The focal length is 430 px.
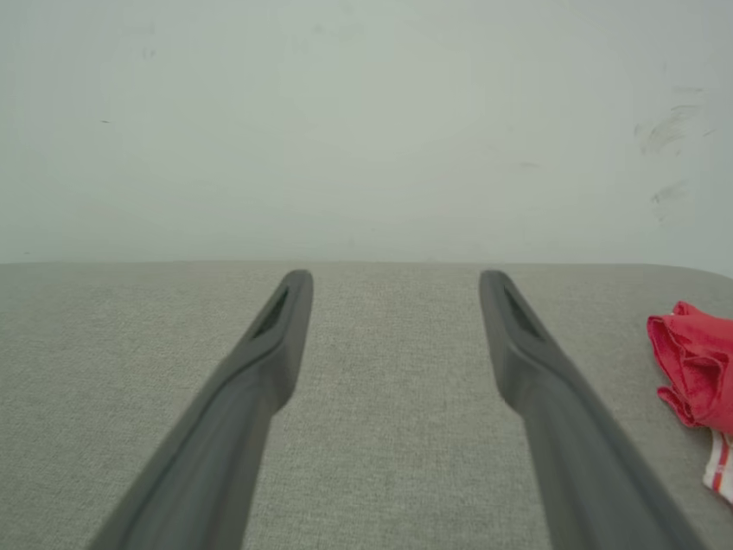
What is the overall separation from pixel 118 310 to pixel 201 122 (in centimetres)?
34.6

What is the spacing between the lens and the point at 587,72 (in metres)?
0.523

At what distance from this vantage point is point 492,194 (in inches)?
24.36

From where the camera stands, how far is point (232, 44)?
58.7 centimetres

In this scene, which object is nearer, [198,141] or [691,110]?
[691,110]

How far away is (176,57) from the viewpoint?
1.993ft

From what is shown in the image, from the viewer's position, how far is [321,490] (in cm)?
23.3

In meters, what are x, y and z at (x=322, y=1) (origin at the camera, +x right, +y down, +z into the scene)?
(-0.058, -0.361, 0.541)

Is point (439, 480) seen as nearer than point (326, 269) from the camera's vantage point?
Yes

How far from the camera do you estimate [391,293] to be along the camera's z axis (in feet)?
1.354

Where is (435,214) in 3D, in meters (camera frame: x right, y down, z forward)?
(0.106, -0.094, 0.648)

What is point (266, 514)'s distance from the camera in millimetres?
224

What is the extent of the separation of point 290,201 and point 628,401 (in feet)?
1.790

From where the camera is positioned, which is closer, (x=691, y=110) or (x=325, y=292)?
(x=325, y=292)

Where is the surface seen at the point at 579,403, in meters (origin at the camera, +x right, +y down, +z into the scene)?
(0.036, 0.022, 0.070)

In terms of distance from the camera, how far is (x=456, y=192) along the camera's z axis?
62.7 centimetres

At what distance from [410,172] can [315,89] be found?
0.589 ft

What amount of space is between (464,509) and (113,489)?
0.194m

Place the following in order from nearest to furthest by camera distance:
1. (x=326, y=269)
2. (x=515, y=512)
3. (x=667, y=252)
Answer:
1. (x=515, y=512)
2. (x=326, y=269)
3. (x=667, y=252)

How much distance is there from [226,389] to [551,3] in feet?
1.999

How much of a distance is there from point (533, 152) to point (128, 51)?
0.608 metres

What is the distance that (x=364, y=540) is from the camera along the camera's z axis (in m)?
0.209

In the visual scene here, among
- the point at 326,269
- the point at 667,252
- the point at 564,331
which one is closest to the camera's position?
the point at 564,331
